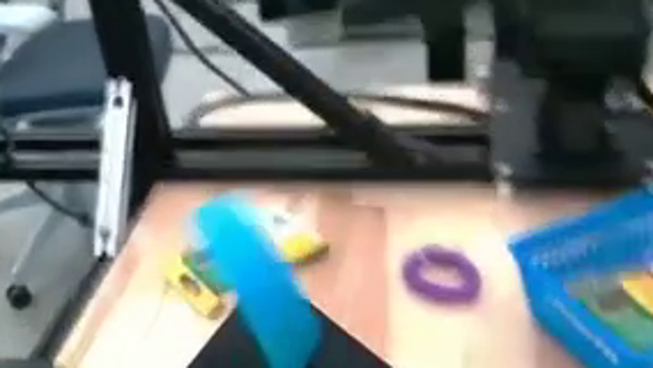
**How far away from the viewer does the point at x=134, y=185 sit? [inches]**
The depth is 26.6 inches.

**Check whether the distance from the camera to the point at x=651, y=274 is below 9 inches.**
no

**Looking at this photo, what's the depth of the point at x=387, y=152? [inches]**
25.8 inches, roughly.

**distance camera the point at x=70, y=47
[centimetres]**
It's roughly 186.8 centimetres from the lens.

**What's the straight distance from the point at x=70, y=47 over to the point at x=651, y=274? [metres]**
1.665 metres or so.

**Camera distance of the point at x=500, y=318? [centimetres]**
It's roughly 51.7 centimetres from the lens.

